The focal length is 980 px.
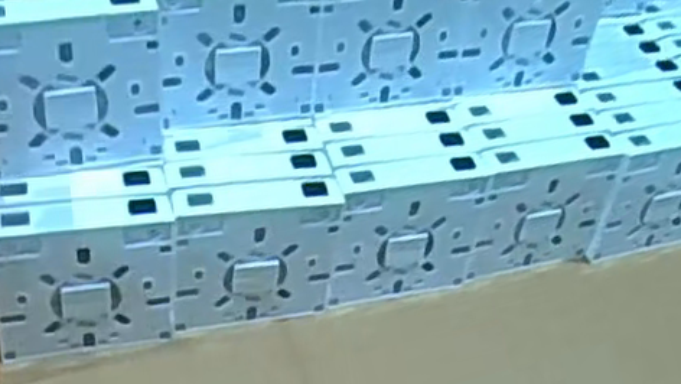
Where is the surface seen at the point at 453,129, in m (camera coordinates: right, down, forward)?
(0.064, -0.035, 0.552)

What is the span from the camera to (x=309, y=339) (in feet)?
1.769

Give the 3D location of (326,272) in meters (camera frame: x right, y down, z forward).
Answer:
(-0.007, 0.044, 0.532)

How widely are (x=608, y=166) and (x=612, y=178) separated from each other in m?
0.011

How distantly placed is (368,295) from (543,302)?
0.109 m

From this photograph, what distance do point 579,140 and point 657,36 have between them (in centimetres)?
14.3

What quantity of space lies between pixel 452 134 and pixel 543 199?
66mm

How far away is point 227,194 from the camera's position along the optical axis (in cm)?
49.0

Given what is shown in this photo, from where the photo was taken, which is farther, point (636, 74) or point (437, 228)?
point (636, 74)

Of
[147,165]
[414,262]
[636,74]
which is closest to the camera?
[147,165]

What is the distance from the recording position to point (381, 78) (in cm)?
55.0

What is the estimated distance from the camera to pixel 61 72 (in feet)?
1.469

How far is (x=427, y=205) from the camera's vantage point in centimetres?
52.9

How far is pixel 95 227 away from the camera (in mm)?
466

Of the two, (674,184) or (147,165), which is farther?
(674,184)

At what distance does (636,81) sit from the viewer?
2.024 ft

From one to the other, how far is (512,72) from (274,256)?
0.186m

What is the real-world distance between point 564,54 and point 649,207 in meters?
0.109

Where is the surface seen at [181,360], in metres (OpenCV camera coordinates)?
(-0.084, 0.088, 0.511)

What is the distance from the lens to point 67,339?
501 mm

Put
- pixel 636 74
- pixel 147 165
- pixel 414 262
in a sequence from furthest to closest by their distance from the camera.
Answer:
pixel 636 74
pixel 414 262
pixel 147 165

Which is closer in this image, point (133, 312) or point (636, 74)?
point (133, 312)

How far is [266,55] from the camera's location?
1.673 feet
